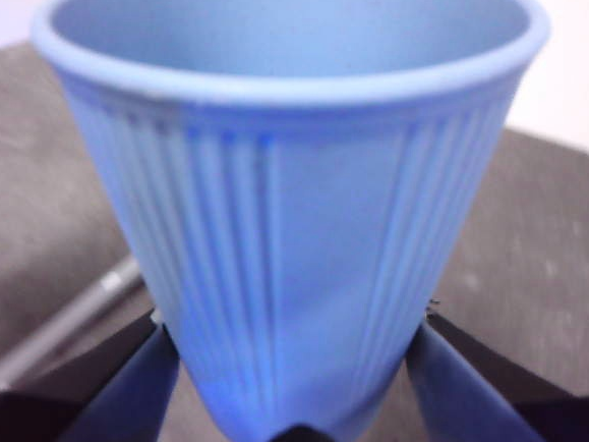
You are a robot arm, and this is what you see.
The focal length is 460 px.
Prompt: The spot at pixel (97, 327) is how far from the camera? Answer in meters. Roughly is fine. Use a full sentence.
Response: From the lens, the spot at pixel (97, 327) is about 0.37 m away.

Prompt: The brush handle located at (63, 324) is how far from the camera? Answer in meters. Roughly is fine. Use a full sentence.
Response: From the lens, the brush handle located at (63, 324) is about 0.37 m away.

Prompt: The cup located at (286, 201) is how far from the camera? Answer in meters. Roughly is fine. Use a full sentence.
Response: From the lens, the cup located at (286, 201) is about 0.06 m away.

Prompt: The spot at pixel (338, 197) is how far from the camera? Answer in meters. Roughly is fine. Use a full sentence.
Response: From the lens, the spot at pixel (338, 197) is about 0.06 m away.

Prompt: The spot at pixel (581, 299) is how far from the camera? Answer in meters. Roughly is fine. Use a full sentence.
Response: From the lens, the spot at pixel (581, 299) is about 0.43 m away.

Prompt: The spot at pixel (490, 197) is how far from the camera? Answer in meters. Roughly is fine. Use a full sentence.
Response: From the lens, the spot at pixel (490, 197) is about 0.54 m away.

